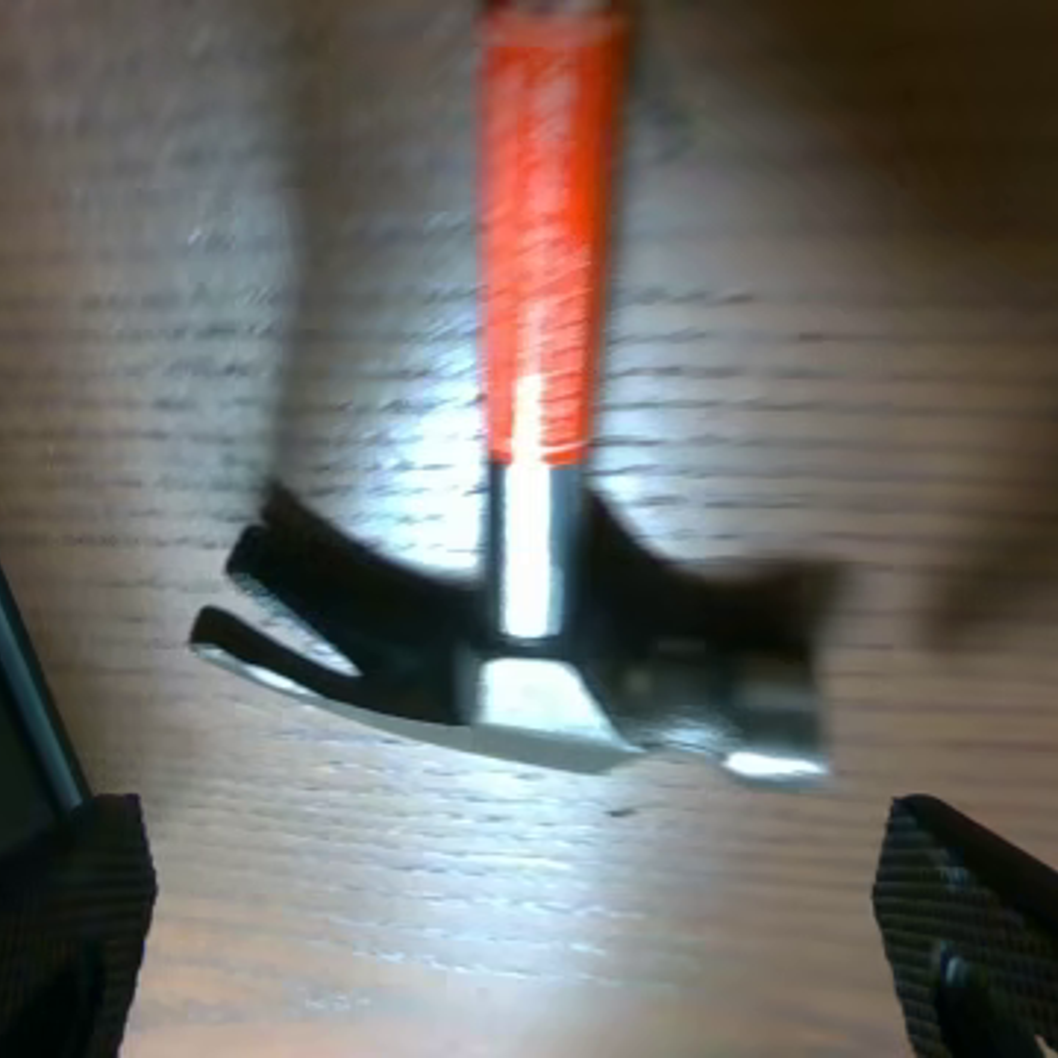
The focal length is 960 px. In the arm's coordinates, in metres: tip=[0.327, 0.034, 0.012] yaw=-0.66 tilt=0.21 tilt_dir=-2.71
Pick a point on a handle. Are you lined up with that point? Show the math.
Handle: pixel (553, 48)
Going straight down, the gripper lands at: (520, 764)
Gap right in the image ≈ 0.001 m
Gap up in the image ≈ 0.072 m
Image right, in the arm's axes = (cos(yaw), sin(yaw)) = (cos(-0.66), sin(-0.66)) = (0.790, -0.613)
Image up, in the arm's axes = (-sin(yaw), cos(yaw)) = (0.613, 0.790)
Move = gap right × image right + gap up × image up = 0.001 × (0.790, -0.613) + 0.072 × (0.613, 0.790) = (0.045, 0.056) m
Goal = tip + move = (0.327, 0.034) + (0.045, 0.056) = (0.372, 0.090) m
Length of the move = √(0.045² + 0.056²) = 0.072 m
Lined up (within 0.02 m)? 0.072 ≥ 0.02, so no
